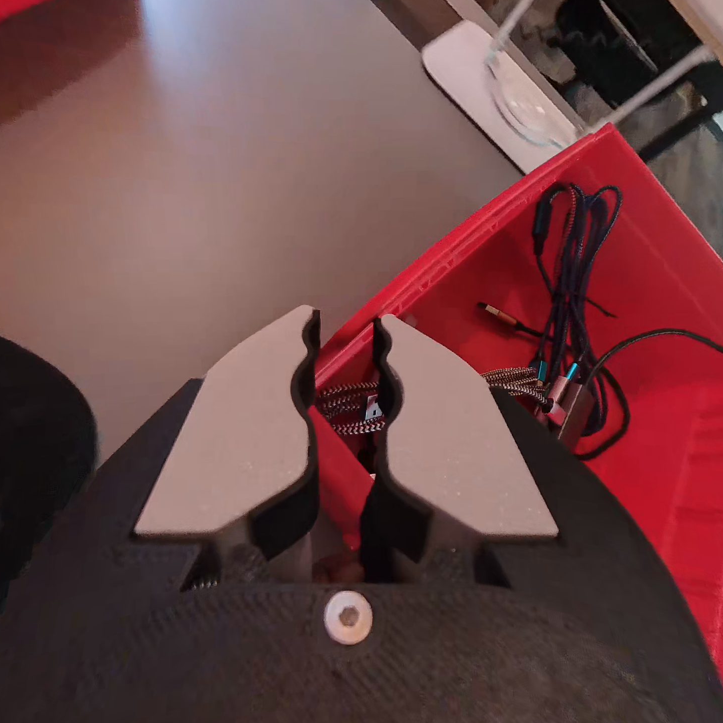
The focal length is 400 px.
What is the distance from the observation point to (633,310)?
1.051ft

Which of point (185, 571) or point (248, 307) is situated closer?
point (185, 571)

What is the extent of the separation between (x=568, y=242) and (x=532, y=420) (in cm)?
23.7

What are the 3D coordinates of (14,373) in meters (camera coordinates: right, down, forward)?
(-0.127, 0.003, 0.142)

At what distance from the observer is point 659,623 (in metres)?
0.057

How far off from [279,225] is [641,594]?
0.234 metres

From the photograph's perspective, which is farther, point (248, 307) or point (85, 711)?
point (248, 307)

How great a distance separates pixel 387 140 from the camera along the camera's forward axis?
31.5 centimetres

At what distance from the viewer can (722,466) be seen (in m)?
0.253

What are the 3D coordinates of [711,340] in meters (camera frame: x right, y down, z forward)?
(0.252, -0.018, 0.301)

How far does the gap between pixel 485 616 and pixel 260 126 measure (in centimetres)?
29.2

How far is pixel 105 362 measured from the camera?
175 millimetres

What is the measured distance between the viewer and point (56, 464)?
143mm

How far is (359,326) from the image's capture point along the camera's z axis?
0.460 feet

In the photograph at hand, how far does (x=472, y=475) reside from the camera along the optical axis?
75 millimetres

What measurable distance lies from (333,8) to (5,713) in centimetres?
45.6

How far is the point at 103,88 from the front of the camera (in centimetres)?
21.1

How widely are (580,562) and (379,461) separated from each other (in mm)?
34

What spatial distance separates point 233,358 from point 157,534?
0.154ft

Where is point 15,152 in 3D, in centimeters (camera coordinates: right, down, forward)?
(-16.5, -10.1, 18.0)
